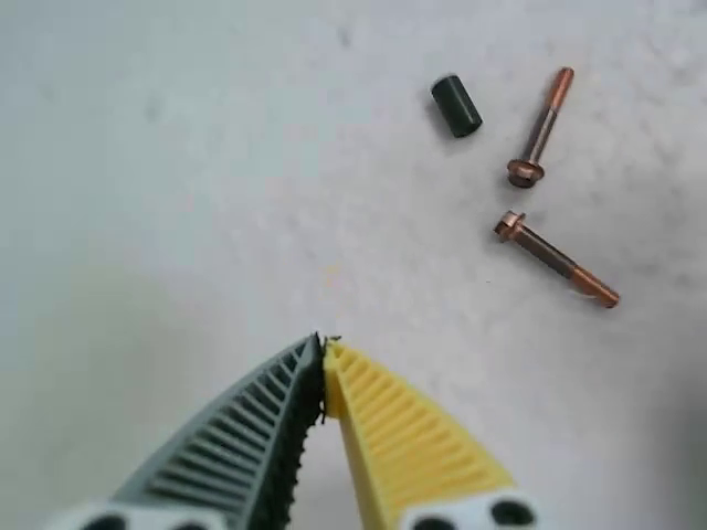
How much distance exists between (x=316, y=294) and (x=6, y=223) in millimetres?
253

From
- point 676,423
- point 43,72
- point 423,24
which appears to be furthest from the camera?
point 43,72

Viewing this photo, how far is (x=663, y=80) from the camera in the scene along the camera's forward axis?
281 millimetres

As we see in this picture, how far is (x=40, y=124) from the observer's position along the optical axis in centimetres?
39.3

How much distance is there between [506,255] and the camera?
279 millimetres

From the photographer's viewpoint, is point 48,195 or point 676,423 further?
point 48,195

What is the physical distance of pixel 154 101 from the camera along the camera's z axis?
0.37 metres

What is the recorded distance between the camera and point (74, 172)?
37.0cm

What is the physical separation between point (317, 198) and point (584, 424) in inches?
7.76

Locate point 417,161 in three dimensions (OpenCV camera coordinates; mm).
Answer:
(38, -65, 306)

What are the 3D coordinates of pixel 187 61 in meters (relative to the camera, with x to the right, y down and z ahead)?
(-0.125, -0.154, 0.373)

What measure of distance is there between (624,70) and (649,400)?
0.18 meters

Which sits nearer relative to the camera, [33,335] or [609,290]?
[609,290]

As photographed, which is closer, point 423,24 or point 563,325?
point 563,325

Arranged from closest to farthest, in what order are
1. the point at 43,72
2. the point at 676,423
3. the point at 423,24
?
the point at 676,423 → the point at 423,24 → the point at 43,72

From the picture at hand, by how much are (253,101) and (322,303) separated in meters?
0.15

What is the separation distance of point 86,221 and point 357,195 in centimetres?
19.8

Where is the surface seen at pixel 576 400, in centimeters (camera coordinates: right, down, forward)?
(11.3, 6.8, 25.5)

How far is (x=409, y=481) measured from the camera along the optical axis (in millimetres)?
86

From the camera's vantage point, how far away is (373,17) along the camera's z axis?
34.2cm

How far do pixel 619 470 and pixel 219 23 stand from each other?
388mm

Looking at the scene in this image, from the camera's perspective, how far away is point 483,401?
0.27m

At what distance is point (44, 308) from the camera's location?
34.5cm
